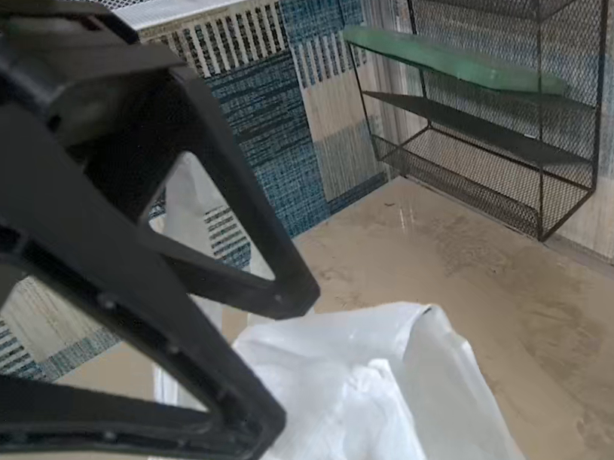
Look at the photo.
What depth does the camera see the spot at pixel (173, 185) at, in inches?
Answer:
Estimated at 7.4 in.
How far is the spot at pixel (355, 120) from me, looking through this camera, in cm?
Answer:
Maybe 90.2 cm.
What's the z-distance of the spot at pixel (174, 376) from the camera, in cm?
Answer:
About 11.6 cm.
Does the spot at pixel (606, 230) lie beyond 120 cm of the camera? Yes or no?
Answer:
No.
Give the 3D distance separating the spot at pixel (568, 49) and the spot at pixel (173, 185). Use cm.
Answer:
55.0 cm or so.
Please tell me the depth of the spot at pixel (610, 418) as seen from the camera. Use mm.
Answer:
Roughly 456 mm.
